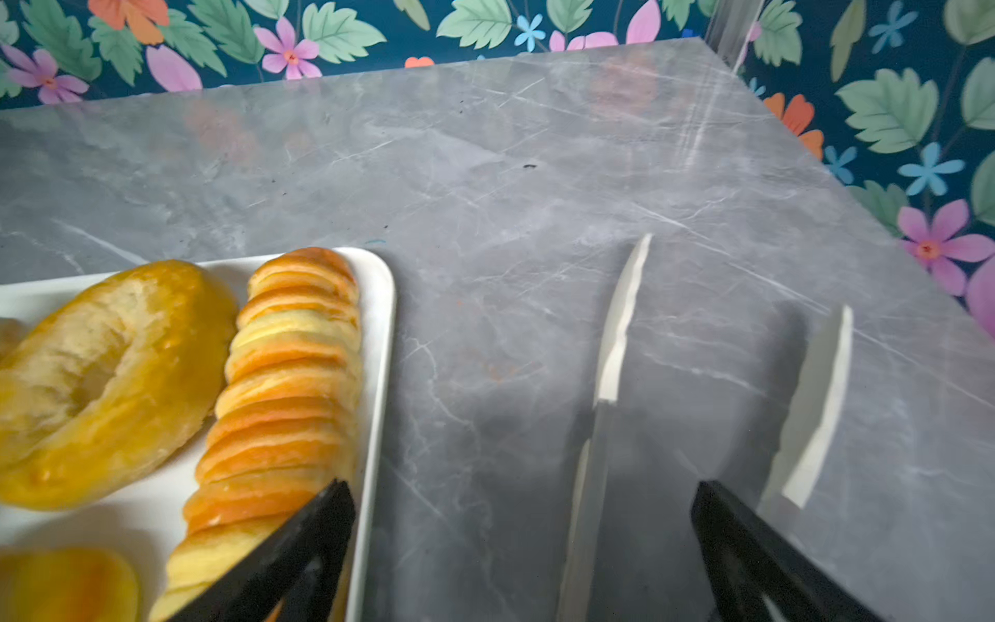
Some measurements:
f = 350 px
how far ahead of the gripper tips is the white tray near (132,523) along its axis
Give it in m. Number only. 0.025
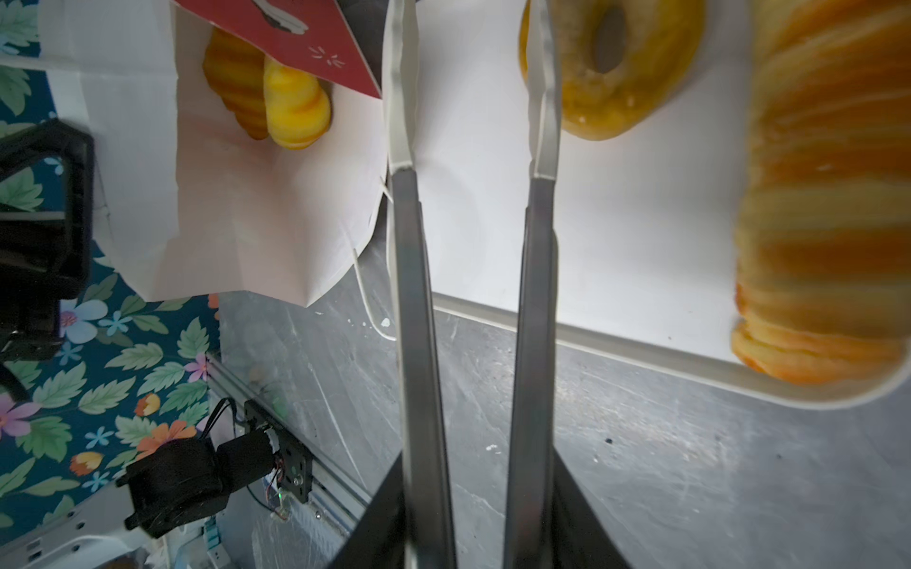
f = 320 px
how far ahead of the gripper tips is the white tray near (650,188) along its axis
Give it in m. Number only. 0.114
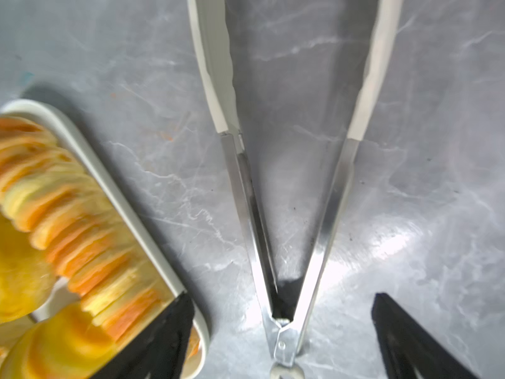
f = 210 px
how far ahead of the gripper tips is the white tray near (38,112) along its axis
Give it in m. Number only. 0.084
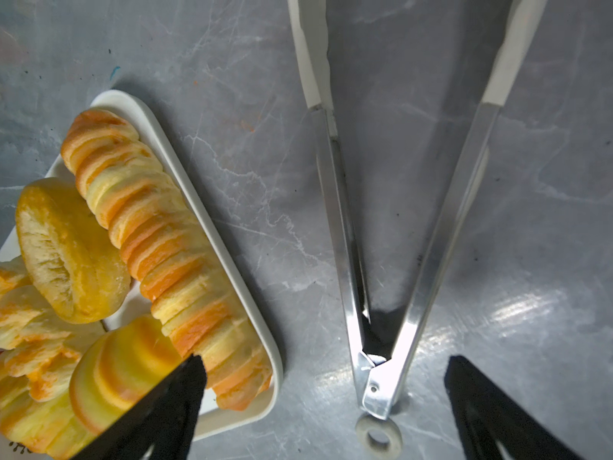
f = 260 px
how far ahead of the gripper tips is the croissant near (131,194) along its axis
Give it in m. Number only. 0.082
